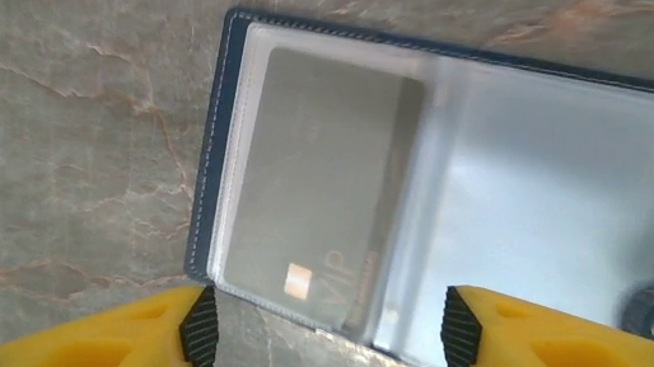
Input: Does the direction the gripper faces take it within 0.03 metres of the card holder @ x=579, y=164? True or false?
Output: false
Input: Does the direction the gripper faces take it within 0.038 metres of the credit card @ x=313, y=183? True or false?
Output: true
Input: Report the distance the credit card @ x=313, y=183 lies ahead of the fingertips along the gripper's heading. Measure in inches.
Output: approx. 2.7 inches
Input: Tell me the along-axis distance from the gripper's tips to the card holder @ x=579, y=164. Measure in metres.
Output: approx. 0.047 metres
